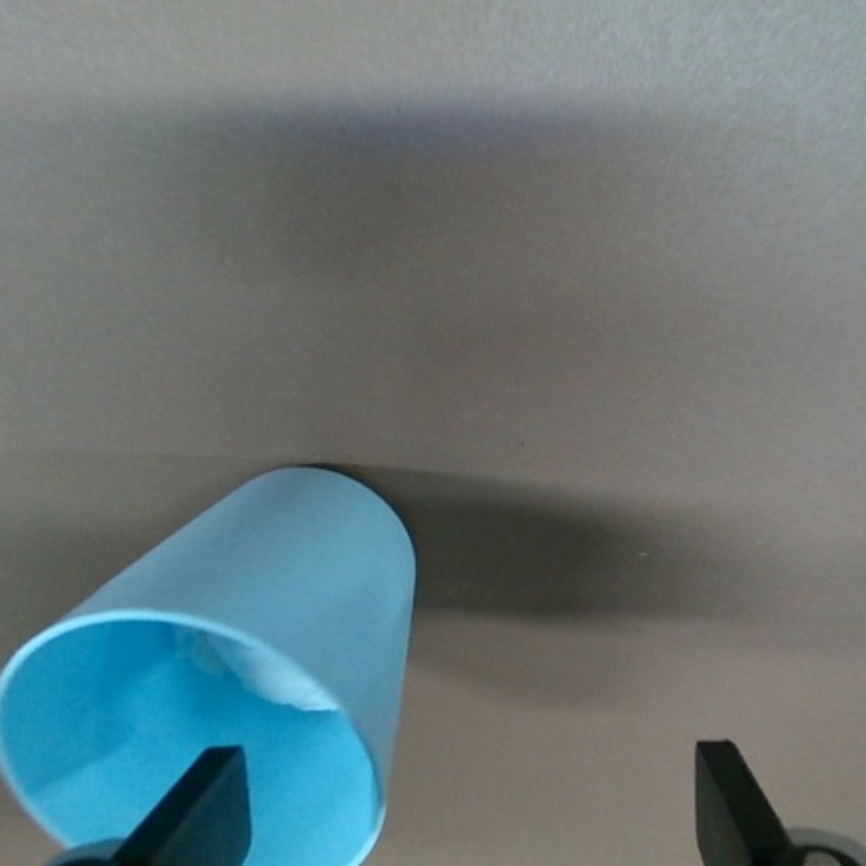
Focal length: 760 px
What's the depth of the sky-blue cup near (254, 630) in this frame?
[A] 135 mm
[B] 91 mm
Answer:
A
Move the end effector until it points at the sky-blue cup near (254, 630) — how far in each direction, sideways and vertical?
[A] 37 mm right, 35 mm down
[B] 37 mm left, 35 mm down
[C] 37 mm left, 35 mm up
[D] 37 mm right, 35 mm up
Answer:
C
